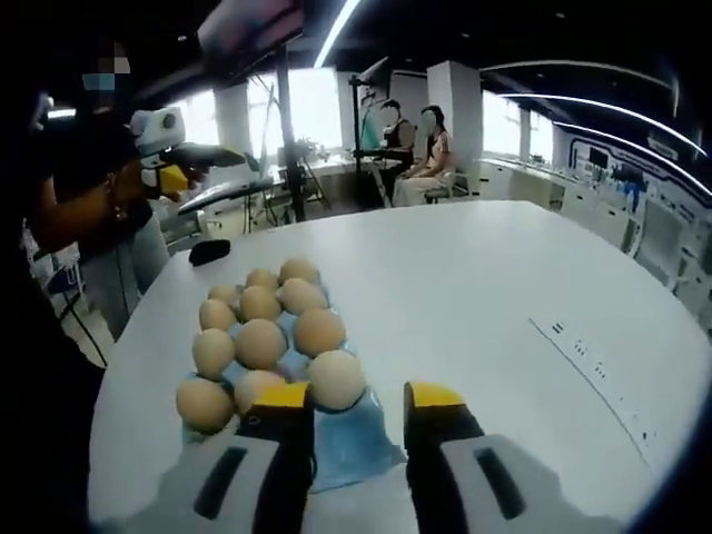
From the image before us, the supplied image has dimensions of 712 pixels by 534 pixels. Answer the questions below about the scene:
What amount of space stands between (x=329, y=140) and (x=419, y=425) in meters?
4.50

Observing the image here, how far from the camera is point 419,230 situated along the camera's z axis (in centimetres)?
46.4

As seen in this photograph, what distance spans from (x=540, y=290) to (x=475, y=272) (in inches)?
4.24

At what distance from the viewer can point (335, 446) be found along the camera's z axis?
11.4 cm

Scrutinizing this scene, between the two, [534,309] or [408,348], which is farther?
[534,309]

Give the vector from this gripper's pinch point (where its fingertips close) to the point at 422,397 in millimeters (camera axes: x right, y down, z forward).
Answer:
(16, -1, -37)

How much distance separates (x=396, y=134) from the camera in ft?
6.61

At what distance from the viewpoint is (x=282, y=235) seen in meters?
0.49

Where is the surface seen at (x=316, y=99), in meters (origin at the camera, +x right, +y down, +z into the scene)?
(-0.770, -3.149, 3.306)

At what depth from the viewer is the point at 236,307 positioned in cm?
22.1

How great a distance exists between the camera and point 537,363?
17.1 cm

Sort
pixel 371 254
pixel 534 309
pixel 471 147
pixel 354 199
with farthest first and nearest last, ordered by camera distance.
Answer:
pixel 471 147, pixel 354 199, pixel 371 254, pixel 534 309

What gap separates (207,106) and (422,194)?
4.21 meters

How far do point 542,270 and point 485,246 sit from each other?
120 mm

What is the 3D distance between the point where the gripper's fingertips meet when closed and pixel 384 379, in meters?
0.07

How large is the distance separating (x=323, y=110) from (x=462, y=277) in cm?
439.2

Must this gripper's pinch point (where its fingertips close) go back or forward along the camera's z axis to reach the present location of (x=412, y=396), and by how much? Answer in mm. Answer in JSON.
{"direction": "back", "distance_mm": 35}

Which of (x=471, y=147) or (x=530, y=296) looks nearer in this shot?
(x=530, y=296)

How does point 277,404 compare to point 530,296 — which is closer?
point 277,404

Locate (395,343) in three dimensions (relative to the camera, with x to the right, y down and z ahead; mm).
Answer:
(36, 68, 222)

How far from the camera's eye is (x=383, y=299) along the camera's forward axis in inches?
11.09

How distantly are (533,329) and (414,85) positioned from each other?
5134mm

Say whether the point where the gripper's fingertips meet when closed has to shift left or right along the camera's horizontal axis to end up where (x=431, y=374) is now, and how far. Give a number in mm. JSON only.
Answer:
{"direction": "right", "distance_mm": 52}

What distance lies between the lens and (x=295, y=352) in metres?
0.17

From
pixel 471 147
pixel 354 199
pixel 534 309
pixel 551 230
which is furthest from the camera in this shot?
pixel 471 147

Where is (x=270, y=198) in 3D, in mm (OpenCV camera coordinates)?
(-848, -728, 2055)

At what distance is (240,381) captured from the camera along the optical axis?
0.13 m
